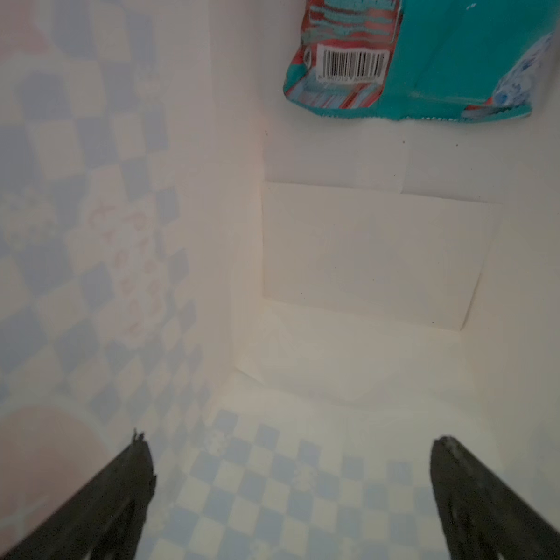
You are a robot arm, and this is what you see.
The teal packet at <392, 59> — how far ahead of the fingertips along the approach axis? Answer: Still 12.9 centimeters.
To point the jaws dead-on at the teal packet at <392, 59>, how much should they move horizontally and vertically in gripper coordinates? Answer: It's 5.3 centimeters to the right and 10.9 centimeters up.
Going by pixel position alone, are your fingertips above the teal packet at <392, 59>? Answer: No.
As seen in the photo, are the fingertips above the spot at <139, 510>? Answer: Yes.
